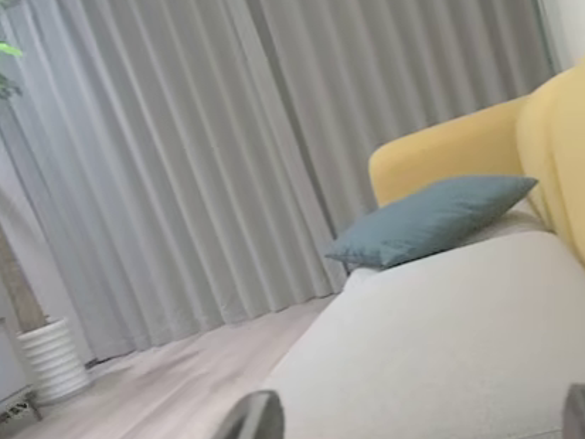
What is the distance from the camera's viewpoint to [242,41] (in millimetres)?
3948

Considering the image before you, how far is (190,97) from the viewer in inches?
159.81

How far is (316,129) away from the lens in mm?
3917

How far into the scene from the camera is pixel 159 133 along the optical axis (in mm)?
4136

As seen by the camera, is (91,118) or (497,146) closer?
(497,146)

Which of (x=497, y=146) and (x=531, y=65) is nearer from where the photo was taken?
(x=497, y=146)

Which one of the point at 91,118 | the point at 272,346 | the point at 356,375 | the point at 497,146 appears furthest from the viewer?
the point at 91,118

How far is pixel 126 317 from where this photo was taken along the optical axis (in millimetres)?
4312

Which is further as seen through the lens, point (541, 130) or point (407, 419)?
point (541, 130)

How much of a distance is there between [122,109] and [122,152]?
22.5cm

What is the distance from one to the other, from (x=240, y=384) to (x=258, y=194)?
1.591 m

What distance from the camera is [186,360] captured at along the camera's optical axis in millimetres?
3470

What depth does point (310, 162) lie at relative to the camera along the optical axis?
394.2cm

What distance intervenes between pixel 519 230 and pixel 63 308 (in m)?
3.172

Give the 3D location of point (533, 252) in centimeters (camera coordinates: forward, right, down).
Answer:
(130.8, 46.1, 5.8)

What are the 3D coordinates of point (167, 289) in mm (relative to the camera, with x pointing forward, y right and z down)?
(4220, -713, 417)

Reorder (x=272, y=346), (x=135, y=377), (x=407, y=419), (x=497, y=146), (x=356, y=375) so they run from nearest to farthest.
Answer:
(x=407, y=419) → (x=356, y=375) → (x=497, y=146) → (x=272, y=346) → (x=135, y=377)

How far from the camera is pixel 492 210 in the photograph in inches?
69.67

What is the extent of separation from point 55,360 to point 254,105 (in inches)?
64.91

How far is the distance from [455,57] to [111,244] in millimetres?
2189

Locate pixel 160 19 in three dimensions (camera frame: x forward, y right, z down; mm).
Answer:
(4058, -660, -1017)

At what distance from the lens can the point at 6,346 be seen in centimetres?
323.4

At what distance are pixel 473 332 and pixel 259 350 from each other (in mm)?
2307
